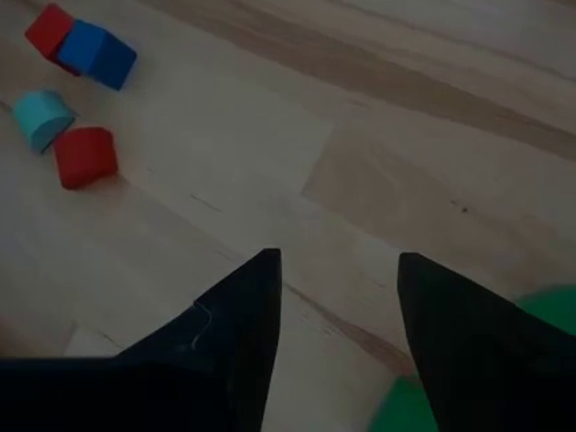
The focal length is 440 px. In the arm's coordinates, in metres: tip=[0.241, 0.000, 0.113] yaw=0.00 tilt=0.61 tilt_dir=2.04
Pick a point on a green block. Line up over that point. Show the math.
Green block: pixel (561, 305)
Going straight down, the gripper lands at: (397, 267)
Offset right in the image ≈ 0.069 m
Offset up in the image ≈ -0.016 m
Image right, in the arm's axes = (cos(yaw), sin(yaw)) = (cos(0.00), sin(0.00)) = (1.000, 0.000)
Image up, in the arm's axes = (-sin(yaw), cos(yaw)) = (0.000, 1.000)
Move = offset right * image right + offset up * image up = 0.069 * (1.000, 0.000) + (-0.016) * (0.000, 1.000) = (0.069, -0.016) m
Goal = tip + move = (0.241, 0.000) + (0.069, -0.016) = (0.310, -0.016) m
Length of the move = sqrt(0.069^2 + (-0.016)^2) = 0.071 m
Lined up to begin with (within 0.02 m)? 0.071 >= 0.02, so no
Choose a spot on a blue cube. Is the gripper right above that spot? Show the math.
Blue cube: pixel (93, 53)
Going straight down, the gripper lands at: (397, 267)
Offset right in the image ≈ -0.181 m
Offset up in the image ≈ 0.132 m
Image right, in the arm's axes = (cos(yaw), sin(yaw)) = (cos(0.00), sin(0.00)) = (1.000, 0.000)
Image up, in the arm's axes = (-sin(yaw), cos(yaw)) = (0.000, 1.000)
Move = offset right * image right + offset up * image up = -0.181 * (1.000, 0.000) + 0.132 * (0.000, 1.000) = (-0.181, 0.132) m
Goal = tip + move = (0.241, 0.000) + (-0.181, 0.132) = (0.060, 0.132) m
Length of the move = sqrt((-0.181)^2 + 0.132^2) = 0.224 m
Lined up (within 0.02 m)? 0.224 >= 0.02, so no
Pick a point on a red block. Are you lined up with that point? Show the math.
Red block: pixel (85, 153)
Going straight down, the gripper lands at: (397, 267)
Offset right in the image ≈ -0.190 m
Offset up in the image ≈ 0.071 m
Image right, in the arm's axes = (cos(yaw), sin(yaw)) = (cos(0.00), sin(0.00)) = (1.000, 0.000)
Image up, in the arm's axes = (-sin(yaw), cos(yaw)) = (0.000, 1.000)
Move = offset right * image right + offset up * image up = -0.190 * (1.000, 0.000) + 0.071 * (0.000, 1.000) = (-0.190, 0.071) m
Goal = tip + move = (0.241, 0.000) + (-0.190, 0.071) = (0.051, 0.071) m
Length of the move = sqrt((-0.190)^2 + 0.071^2) = 0.203 m
Lined up (within 0.02 m)? 0.203 >= 0.02, so no
